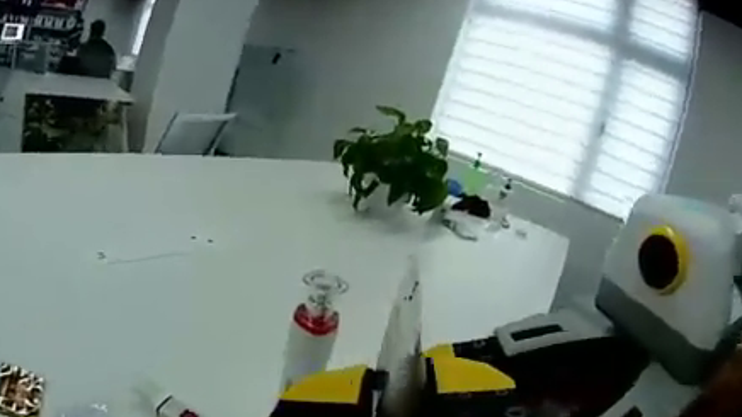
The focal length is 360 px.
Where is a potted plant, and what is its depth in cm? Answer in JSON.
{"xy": [400, 159], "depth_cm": 105.2}
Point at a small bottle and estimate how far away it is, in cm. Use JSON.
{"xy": [313, 329], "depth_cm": 31.9}
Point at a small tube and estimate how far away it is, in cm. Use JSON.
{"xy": [172, 411], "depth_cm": 25.0}
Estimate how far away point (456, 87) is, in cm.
263.9
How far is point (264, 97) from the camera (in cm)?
349.7
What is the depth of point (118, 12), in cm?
457.2
